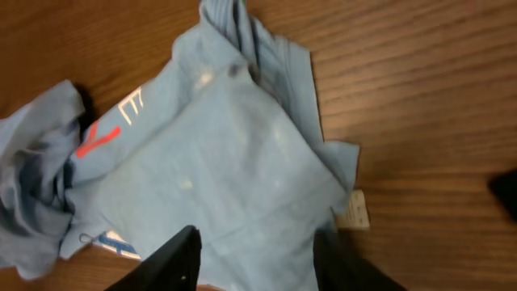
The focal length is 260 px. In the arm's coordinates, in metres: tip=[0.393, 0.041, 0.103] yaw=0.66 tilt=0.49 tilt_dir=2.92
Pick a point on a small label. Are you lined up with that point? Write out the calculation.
Small label: at (354, 212)
Spot straight below the gripper: (300, 186)
Offset right in the image ≈ 0.037 m
Offset up in the image ≈ -0.020 m
Image right, in the arm's axes = (cos(yaw), sin(yaw)) = (cos(0.66), sin(0.66)) = (0.790, 0.613)
Image up, in the arm's axes = (-sin(yaw), cos(yaw)) = (-0.613, 0.790)
Move = offset right × image right + offset up × image up = 0.037 × (0.790, 0.613) + (-0.020) × (-0.613, 0.790) = (0.041, 0.007) m
Target = tip + move = (0.393, 0.041) + (0.041, 0.007) = (0.434, 0.048) m
Distance to move = √(0.041² + 0.007²) = 0.042 m
Lined up (within 0.02 m)? 0.042 ≥ 0.02, so no
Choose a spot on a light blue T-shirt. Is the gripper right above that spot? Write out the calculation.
Light blue T-shirt: at (241, 153)
Spot straight below the gripper: (300, 186)
Offset right in the image ≈ -0.041 m
Offset up in the image ≈ 0.023 m
Image right, in the arm's axes = (cos(yaw), sin(yaw)) = (cos(0.66), sin(0.66)) = (0.790, 0.613)
Image up, in the arm's axes = (-sin(yaw), cos(yaw)) = (-0.613, 0.790)
Move = offset right × image right + offset up × image up = -0.041 × (0.790, 0.613) + 0.023 × (-0.613, 0.790) = (-0.046, -0.007) m
Target = tip + move = (0.393, 0.041) + (-0.046, -0.007) = (0.347, 0.034) m
Distance to move = √((-0.046)² + (-0.007)²) = 0.047 m
Lined up (within 0.02 m)? 0.047 ≥ 0.02, so no
